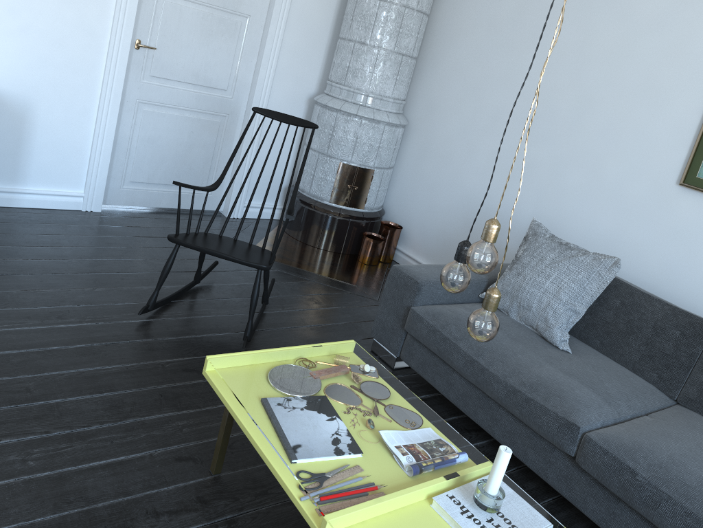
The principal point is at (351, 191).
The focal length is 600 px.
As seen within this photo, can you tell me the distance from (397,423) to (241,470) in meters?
9.98

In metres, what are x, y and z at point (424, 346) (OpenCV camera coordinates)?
(0.34, 0.72, 2.82)

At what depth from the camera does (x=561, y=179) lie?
3.61 metres

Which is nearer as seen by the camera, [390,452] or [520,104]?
[520,104]

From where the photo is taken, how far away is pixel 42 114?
12.0 ft

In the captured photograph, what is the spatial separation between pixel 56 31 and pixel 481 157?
2.76m

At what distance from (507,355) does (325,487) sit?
878 centimetres

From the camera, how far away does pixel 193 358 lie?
8.58 feet

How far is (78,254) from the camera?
3.31 m

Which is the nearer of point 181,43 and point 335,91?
point 181,43

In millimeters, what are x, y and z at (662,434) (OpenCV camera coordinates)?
(1148, 894, 2234)

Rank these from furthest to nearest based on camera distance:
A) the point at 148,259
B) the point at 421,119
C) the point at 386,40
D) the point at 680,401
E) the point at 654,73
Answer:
the point at 421,119
the point at 386,40
the point at 148,259
the point at 654,73
the point at 680,401

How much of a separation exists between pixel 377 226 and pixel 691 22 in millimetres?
2473

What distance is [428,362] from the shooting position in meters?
2.78

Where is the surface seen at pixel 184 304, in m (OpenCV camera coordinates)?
(-0.85, 0.57, 3.08)

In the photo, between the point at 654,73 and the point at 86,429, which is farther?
the point at 654,73

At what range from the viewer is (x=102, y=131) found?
152 inches

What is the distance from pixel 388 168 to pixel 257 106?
108cm

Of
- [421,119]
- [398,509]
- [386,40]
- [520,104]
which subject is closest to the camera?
[520,104]

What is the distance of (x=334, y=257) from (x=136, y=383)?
2.16m

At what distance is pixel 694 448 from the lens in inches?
85.7

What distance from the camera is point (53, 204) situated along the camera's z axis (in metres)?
3.84

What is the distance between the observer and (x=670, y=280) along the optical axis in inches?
121
